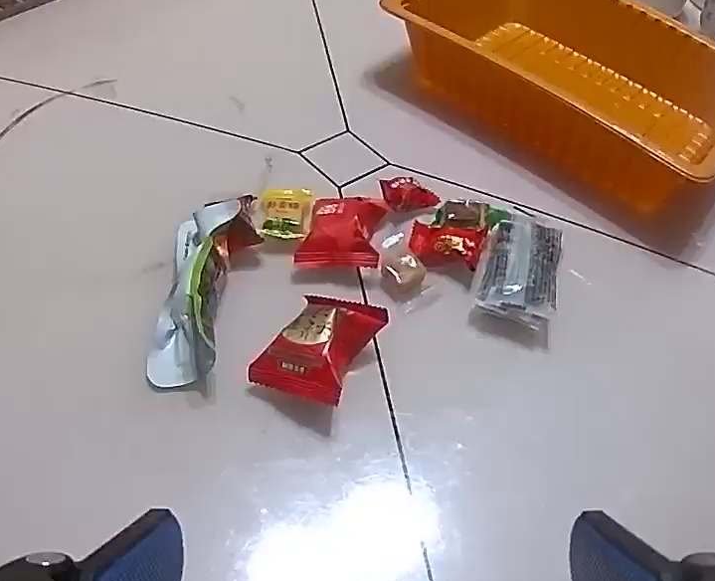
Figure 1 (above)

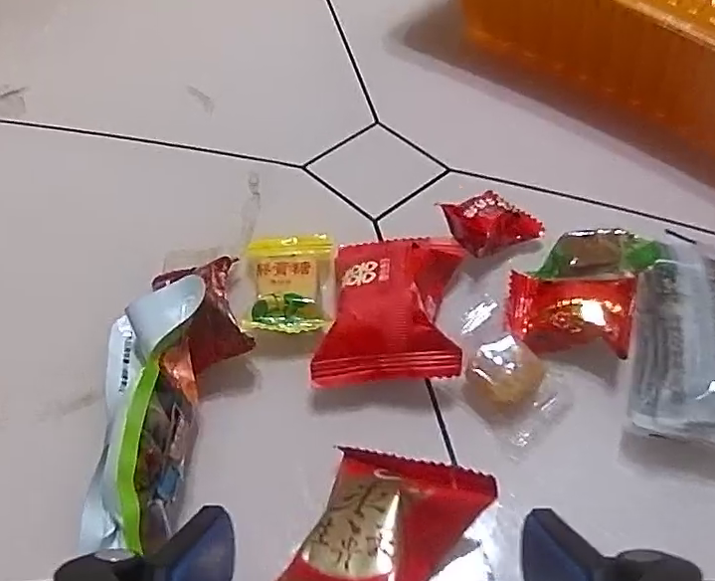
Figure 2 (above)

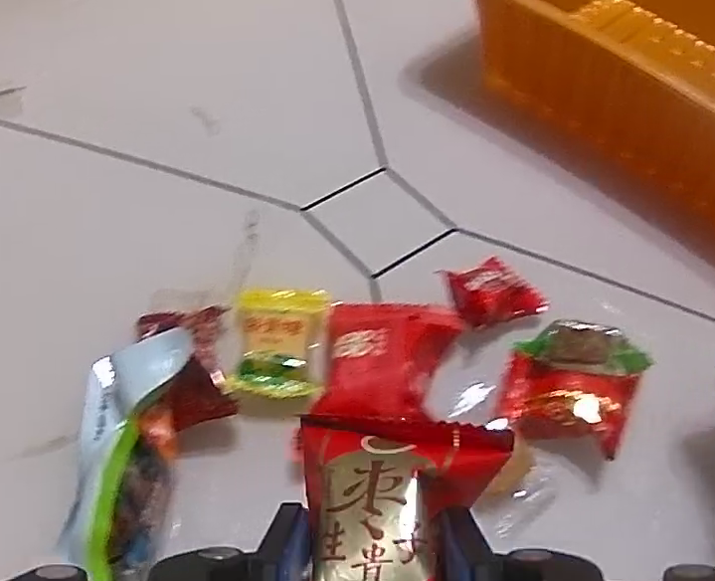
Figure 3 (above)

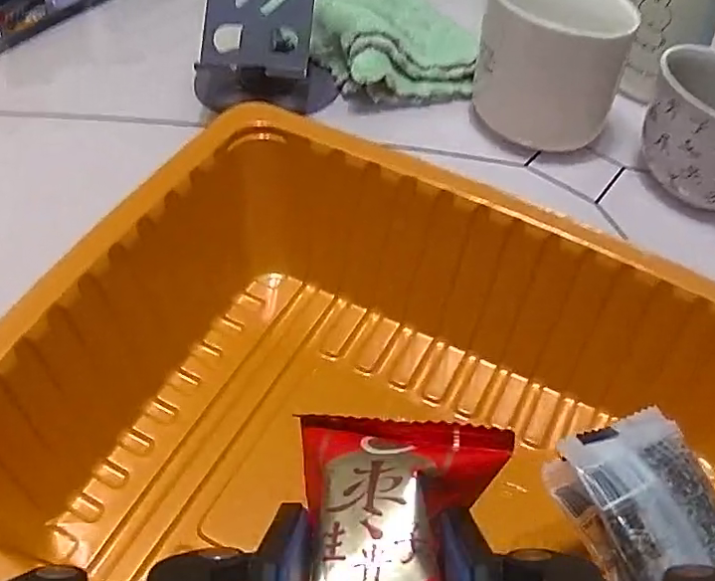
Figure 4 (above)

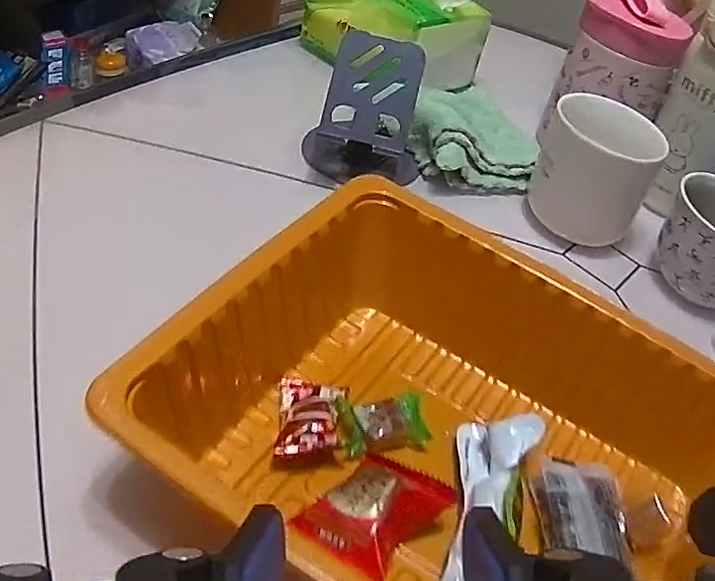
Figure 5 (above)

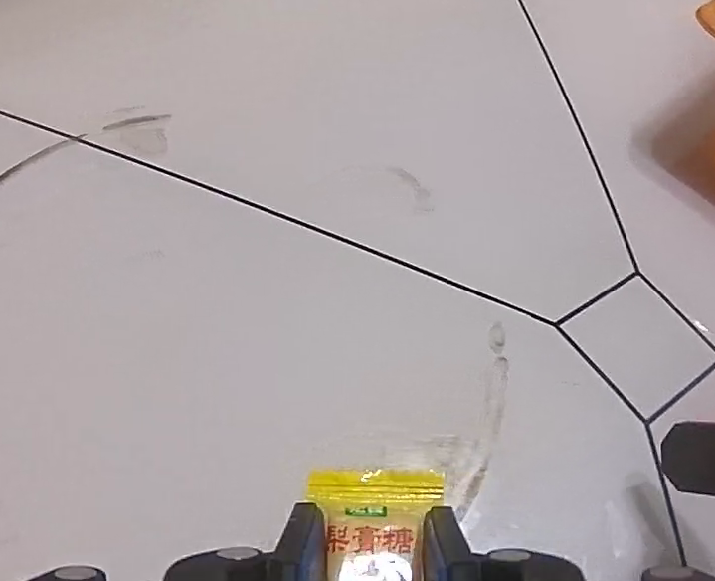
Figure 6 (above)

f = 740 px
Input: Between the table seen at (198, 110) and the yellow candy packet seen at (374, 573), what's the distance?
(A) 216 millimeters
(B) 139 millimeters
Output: (A) 216 millimeters
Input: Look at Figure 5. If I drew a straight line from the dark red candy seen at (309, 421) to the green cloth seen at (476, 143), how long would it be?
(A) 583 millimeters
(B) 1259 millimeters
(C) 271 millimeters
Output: (C) 271 millimeters
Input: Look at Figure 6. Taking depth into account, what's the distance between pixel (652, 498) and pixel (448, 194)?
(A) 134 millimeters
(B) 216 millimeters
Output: (A) 134 millimeters
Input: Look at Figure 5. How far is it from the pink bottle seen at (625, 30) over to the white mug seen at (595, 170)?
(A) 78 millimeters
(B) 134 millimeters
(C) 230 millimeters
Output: (B) 134 millimeters
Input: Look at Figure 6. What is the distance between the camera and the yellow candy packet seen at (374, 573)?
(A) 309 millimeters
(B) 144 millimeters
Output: (B) 144 millimeters
